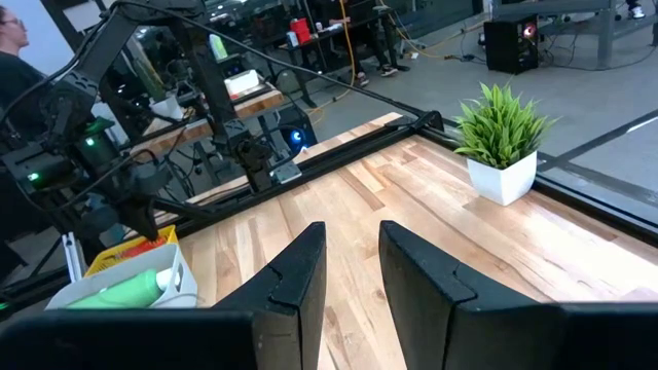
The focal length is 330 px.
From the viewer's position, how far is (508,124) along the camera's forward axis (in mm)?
436

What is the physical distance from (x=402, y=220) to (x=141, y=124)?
1.726 m

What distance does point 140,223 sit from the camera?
56.7cm

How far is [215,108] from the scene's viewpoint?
631 mm

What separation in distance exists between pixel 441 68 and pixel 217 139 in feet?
15.281

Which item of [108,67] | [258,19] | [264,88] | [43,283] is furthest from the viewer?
[258,19]

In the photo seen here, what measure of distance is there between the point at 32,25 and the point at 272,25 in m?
2.803

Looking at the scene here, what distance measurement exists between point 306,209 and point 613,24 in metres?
3.944

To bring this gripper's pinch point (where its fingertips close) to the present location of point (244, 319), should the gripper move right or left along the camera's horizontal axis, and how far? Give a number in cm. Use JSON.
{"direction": "left", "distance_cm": 1.9}

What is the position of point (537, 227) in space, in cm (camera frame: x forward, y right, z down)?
(44.1, 28.0, 5.7)

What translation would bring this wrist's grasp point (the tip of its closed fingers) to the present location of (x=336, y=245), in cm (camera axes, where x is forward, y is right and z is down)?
(42.6, 0.5, 7.8)

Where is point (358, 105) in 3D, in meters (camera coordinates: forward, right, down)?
(4.195, 0.395, -0.996)

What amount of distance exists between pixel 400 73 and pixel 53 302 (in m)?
5.160

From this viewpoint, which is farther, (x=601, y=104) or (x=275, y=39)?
(x=275, y=39)

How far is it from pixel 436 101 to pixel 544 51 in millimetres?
1311

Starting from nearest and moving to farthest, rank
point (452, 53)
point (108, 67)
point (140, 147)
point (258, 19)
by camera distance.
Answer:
point (108, 67) < point (140, 147) < point (258, 19) < point (452, 53)

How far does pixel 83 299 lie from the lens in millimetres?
458

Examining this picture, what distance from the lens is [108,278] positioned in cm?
50.6

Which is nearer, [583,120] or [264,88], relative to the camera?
[264,88]

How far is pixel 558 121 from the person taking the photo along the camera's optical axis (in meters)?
2.607

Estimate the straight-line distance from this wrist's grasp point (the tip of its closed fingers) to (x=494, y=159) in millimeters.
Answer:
410

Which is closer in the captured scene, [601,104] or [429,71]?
[601,104]

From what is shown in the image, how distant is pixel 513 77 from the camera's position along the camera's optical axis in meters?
3.668

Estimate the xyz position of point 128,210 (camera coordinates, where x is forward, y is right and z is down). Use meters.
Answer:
(0.548, -0.328, 0.042)

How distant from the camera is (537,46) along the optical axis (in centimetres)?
350.9

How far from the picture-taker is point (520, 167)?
46.4 centimetres

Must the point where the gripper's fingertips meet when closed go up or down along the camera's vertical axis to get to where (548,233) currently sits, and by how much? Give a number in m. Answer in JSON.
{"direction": "down", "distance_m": 0.045}
